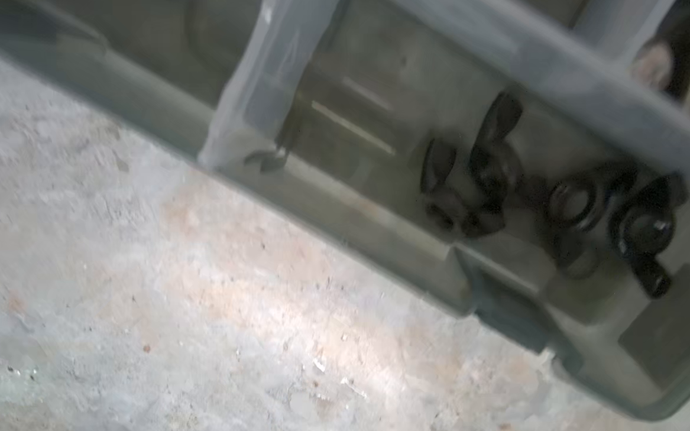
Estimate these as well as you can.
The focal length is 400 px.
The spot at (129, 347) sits 0.194 m from the camera.
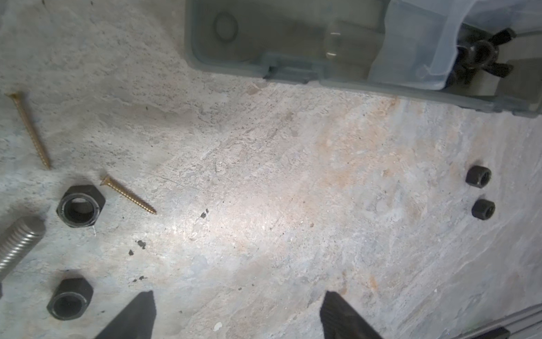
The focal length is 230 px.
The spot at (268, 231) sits 0.196 m from the camera.
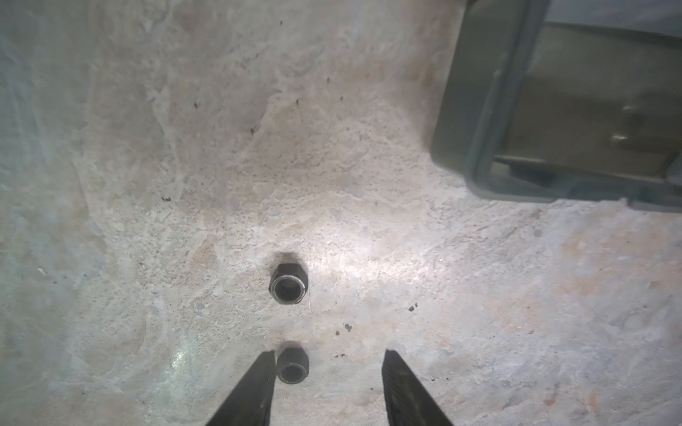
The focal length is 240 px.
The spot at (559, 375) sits 0.203 m from the camera.
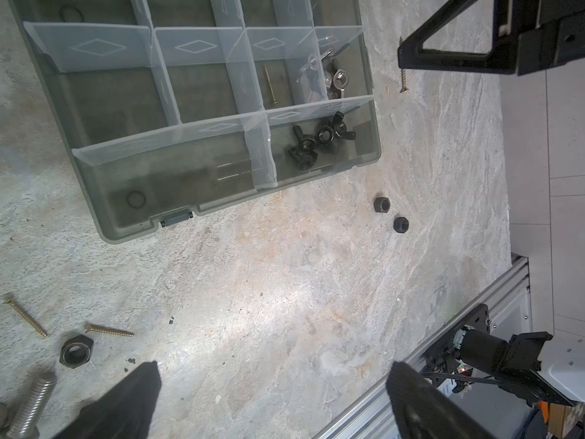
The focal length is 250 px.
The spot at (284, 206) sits 0.299 m from the camera.
